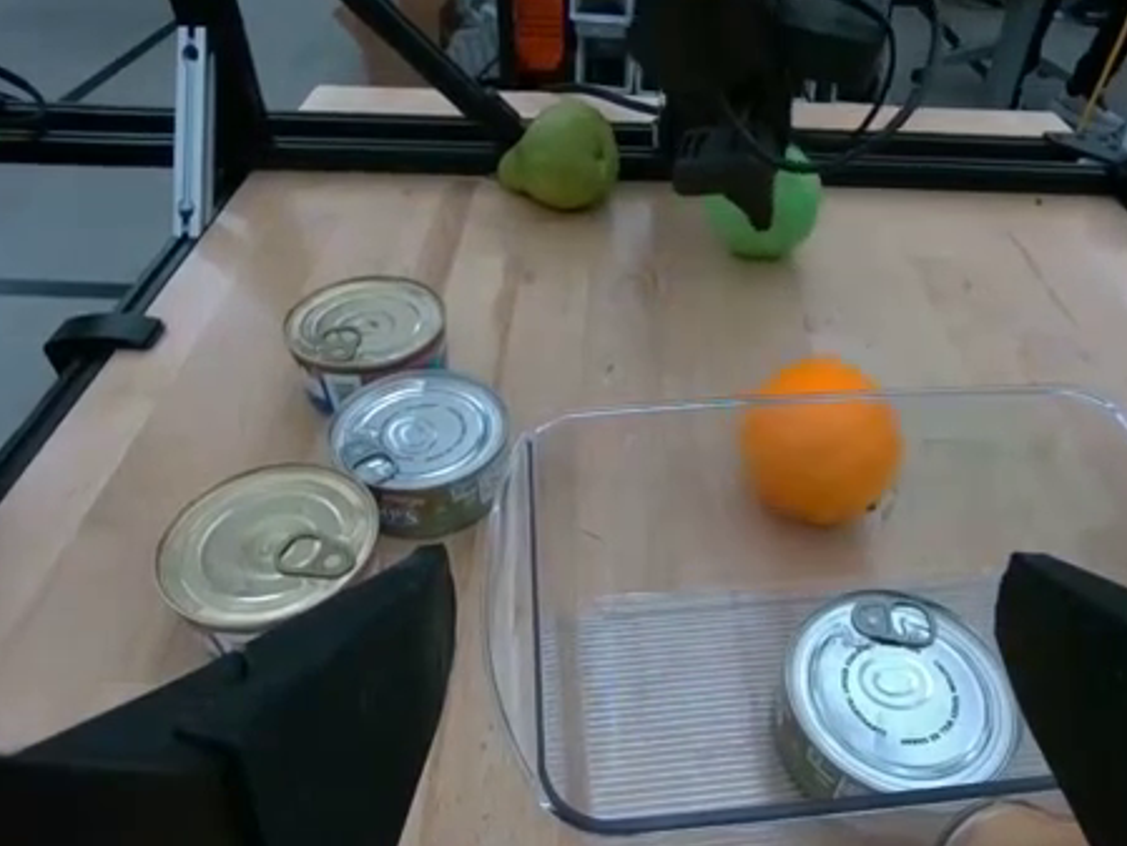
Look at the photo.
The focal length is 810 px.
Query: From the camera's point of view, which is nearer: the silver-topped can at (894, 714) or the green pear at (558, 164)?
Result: the silver-topped can
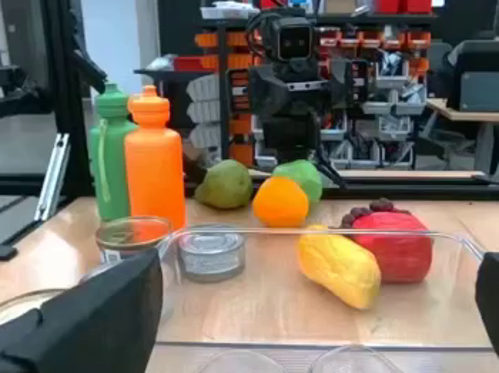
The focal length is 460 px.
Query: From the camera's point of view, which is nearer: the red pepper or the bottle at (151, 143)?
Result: the red pepper
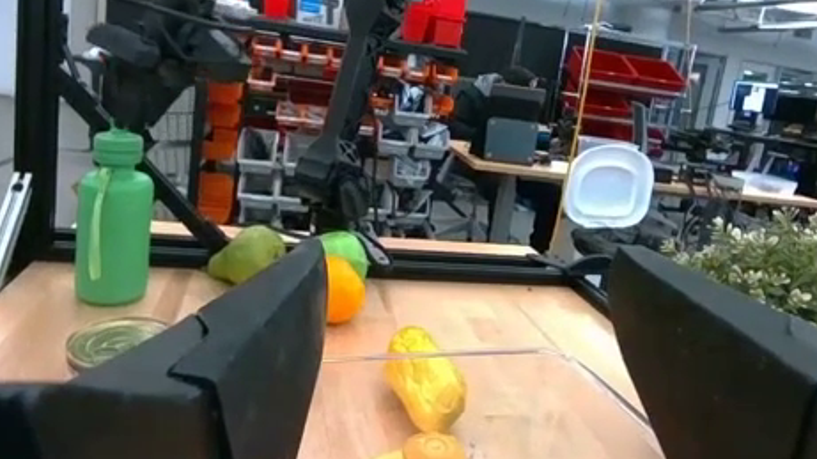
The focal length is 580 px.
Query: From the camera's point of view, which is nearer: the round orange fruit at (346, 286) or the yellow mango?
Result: the yellow mango
